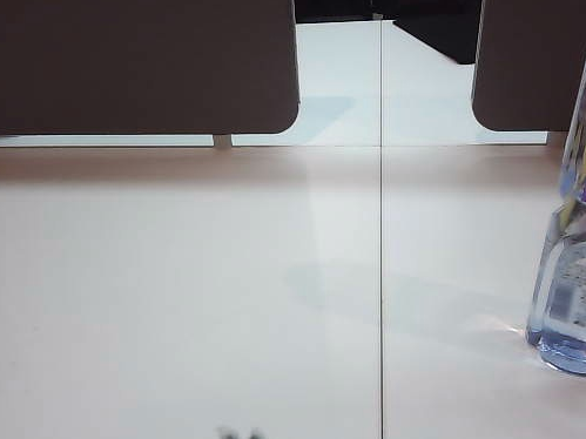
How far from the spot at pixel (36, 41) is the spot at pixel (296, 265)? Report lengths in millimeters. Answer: 413
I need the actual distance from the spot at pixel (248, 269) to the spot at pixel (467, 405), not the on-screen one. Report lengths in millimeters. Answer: 210
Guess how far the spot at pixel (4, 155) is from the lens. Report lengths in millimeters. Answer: 713
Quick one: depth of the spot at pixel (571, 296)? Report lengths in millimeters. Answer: 322
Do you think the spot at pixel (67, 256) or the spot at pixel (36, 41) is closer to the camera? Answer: spot at pixel (67, 256)
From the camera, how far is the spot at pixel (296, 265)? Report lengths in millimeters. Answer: 457
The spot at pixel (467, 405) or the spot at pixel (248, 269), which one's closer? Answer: spot at pixel (467, 405)
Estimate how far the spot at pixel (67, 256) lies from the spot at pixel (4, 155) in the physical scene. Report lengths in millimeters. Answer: 305
